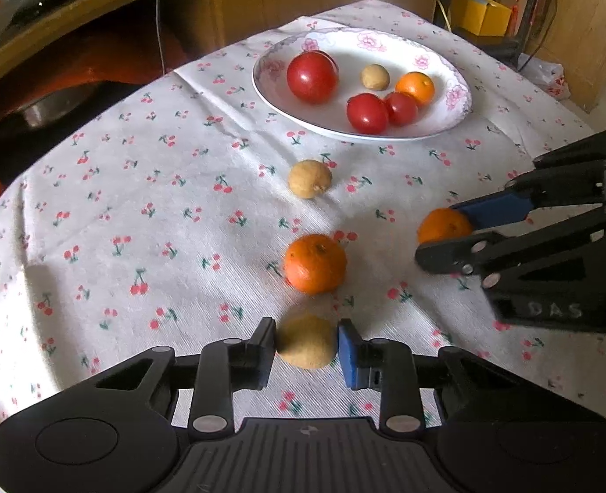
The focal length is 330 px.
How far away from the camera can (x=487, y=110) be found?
0.260 metres

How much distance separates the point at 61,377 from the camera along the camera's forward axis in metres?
0.144

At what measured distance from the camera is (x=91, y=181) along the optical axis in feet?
0.746

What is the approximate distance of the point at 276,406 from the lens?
15.0cm

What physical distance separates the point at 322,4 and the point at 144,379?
19.13 inches

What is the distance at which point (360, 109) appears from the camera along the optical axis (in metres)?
0.214

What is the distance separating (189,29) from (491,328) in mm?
543

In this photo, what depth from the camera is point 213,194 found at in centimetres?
21.5

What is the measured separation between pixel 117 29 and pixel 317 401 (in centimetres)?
50.7

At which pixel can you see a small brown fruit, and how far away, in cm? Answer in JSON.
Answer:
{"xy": [306, 343], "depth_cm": 13.5}

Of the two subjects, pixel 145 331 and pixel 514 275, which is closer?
pixel 514 275

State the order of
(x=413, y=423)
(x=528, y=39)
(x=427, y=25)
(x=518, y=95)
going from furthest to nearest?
(x=528, y=39) > (x=427, y=25) > (x=518, y=95) > (x=413, y=423)

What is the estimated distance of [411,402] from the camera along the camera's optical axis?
67 mm

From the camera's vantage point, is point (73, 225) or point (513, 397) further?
point (73, 225)

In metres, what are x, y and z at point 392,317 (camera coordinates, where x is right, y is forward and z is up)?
(0.049, 0.171, -0.039)

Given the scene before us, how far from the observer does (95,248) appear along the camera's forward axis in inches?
7.70

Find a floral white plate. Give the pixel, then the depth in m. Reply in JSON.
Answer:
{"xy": [266, 86], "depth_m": 0.237}

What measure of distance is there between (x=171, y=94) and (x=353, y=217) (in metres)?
0.220

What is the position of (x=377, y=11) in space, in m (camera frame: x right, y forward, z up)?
(0.105, 0.375, 0.338)

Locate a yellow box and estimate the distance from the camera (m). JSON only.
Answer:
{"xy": [481, 20], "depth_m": 0.698}
